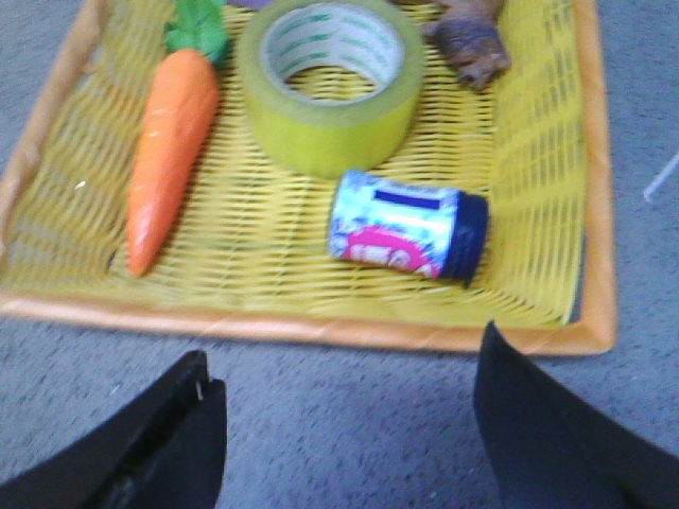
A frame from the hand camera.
depth excess of the spot at (664, 155) over the spot at (67, 213) ... 7 centimeters
Distance (the spot at (520, 17), the spot at (340, 363)) ... 26 centimeters
the spot at (520, 17) distance to camera ... 35 centimeters
range to the spot at (340, 363) ... 28 centimeters
sensor-to-spot at (405, 80) distance ... 30 centimeters
the spot at (293, 258) distance to camera ... 30 centimeters
